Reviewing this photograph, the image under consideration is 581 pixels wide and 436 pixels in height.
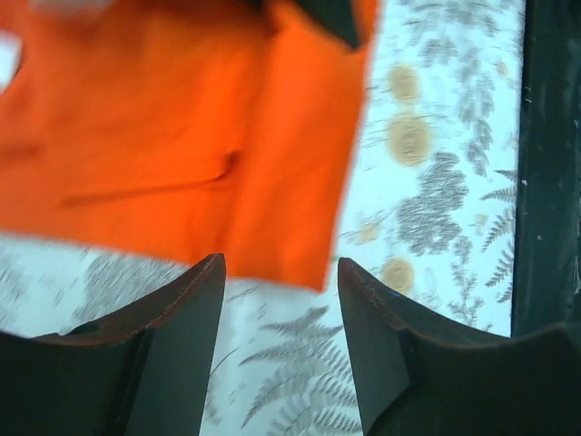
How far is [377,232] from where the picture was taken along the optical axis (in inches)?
10.45

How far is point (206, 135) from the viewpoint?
22.1cm

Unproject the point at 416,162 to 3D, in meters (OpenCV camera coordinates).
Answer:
(0.102, -0.046, 0.274)

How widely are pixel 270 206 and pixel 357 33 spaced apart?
12.5 centimetres

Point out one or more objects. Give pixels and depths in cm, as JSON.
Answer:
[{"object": "orange cloth", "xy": [182, 136], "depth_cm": 21.7}]

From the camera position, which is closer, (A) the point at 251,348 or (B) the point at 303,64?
(B) the point at 303,64

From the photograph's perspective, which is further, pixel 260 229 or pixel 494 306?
pixel 494 306

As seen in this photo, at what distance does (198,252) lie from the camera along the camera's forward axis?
228 millimetres

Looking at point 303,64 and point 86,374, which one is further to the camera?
point 303,64

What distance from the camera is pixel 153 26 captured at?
0.203m

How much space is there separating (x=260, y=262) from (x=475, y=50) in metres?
0.246

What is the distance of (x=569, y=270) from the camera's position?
320 millimetres

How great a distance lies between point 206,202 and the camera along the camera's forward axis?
228 millimetres

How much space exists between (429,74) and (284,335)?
22.6 centimetres

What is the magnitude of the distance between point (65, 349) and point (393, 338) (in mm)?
62

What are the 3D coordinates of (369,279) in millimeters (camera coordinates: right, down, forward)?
(28, 18, 114)

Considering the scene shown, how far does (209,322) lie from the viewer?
12.4 centimetres

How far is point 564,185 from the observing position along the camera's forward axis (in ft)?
1.041
